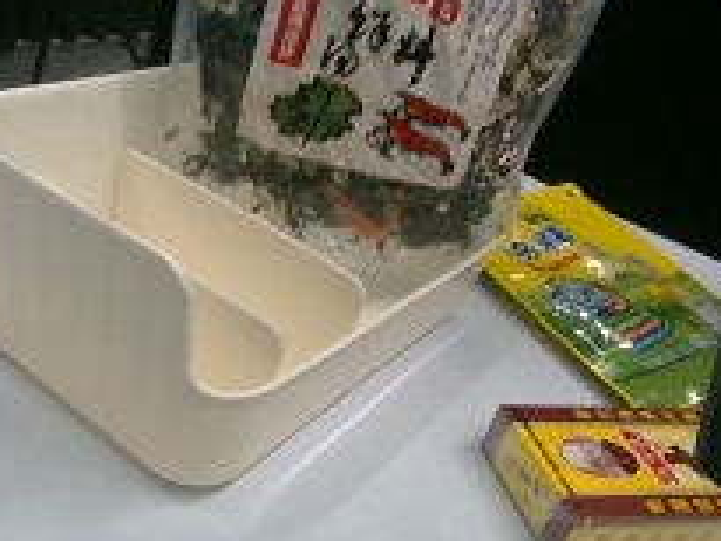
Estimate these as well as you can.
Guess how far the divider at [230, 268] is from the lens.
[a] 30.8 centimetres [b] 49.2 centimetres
a
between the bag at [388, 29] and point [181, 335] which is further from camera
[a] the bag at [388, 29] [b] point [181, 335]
a
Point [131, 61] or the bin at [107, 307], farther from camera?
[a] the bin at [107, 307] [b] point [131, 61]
b
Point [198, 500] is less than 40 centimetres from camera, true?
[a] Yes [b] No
a
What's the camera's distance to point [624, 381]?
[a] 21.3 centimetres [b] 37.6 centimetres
b
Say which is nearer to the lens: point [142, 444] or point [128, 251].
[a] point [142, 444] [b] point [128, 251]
b
